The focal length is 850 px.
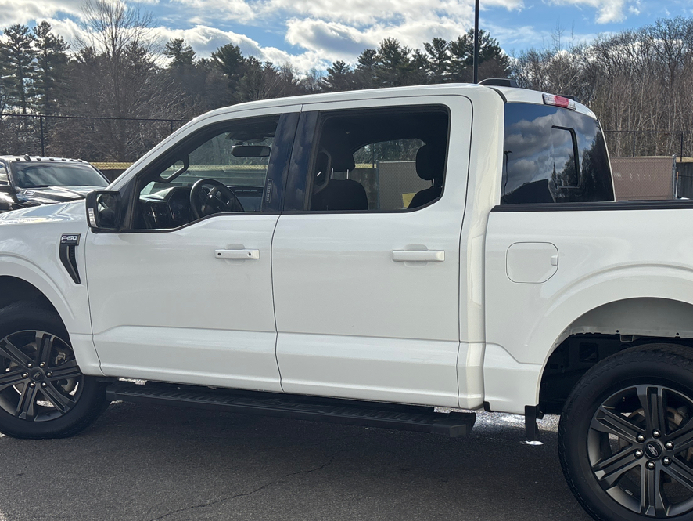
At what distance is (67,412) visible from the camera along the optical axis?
5526 mm

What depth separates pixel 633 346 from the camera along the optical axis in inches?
151

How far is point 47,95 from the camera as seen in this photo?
66224mm

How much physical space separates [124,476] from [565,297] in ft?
8.77

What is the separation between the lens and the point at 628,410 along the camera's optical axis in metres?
3.78

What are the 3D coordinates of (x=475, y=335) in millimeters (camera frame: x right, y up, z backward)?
(617, -357, -4011)

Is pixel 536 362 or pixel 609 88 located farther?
pixel 609 88

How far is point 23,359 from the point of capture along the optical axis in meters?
5.56

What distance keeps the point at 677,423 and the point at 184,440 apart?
316cm

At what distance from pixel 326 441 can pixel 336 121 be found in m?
2.03

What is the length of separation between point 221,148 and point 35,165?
47.6 ft

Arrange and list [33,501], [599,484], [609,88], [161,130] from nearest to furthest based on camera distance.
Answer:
[599,484] → [33,501] → [161,130] → [609,88]

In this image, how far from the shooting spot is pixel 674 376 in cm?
352

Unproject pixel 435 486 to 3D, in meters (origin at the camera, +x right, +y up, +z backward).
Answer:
(0.48, -1.22, -4.55)

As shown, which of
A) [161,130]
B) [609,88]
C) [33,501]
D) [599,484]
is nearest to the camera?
[599,484]

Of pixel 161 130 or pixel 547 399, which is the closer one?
pixel 547 399

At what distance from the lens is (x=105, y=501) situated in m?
4.50

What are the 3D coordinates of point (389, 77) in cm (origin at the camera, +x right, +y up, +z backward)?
(330, 1336, -6373)

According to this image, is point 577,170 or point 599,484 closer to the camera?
point 599,484

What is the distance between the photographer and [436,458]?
5017mm

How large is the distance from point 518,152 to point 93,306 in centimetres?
265

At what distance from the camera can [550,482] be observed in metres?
4.55

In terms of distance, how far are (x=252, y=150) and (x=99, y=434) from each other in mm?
2218
